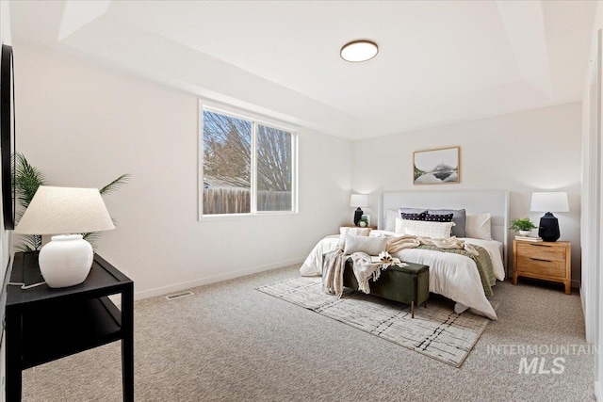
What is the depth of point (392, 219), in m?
5.090
